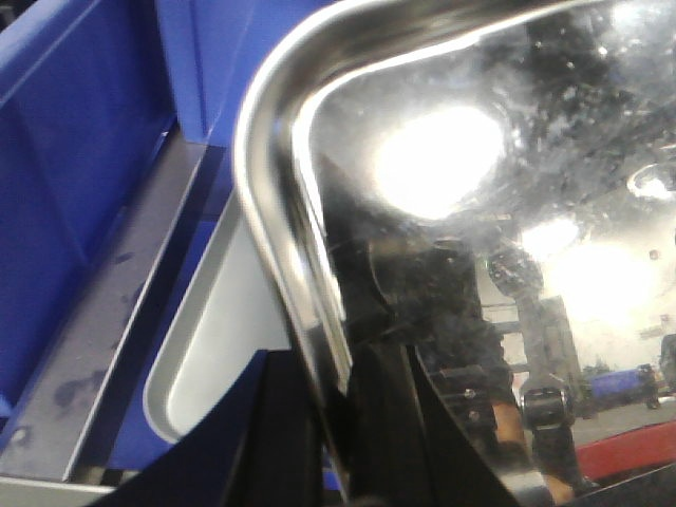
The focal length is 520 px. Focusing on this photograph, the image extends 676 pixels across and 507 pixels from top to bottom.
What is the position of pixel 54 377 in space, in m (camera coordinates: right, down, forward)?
(-0.152, 0.082, 0.294)

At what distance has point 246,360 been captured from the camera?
33.9 centimetres

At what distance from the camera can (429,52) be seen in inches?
5.18

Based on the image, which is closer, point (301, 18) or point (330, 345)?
point (330, 345)

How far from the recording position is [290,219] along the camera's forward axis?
127 mm

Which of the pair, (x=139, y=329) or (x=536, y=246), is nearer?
(x=536, y=246)

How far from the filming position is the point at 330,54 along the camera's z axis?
0.126 meters

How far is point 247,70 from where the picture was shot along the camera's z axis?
40.9 cm

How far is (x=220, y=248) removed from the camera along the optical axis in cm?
39.6

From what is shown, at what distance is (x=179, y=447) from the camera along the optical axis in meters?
0.077

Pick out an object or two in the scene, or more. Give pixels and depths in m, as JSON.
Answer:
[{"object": "shiny silver tray", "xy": [486, 211], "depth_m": 0.142}]

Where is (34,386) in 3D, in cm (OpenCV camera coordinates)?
(-15.9, 8.5, 28.8)

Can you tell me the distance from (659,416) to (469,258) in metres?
0.074

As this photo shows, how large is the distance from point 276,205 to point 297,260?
0.014 m

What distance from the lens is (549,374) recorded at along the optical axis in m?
0.146

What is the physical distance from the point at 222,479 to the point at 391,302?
3.08 inches

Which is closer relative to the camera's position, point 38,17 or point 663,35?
point 663,35

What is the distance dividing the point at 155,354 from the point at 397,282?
232 millimetres
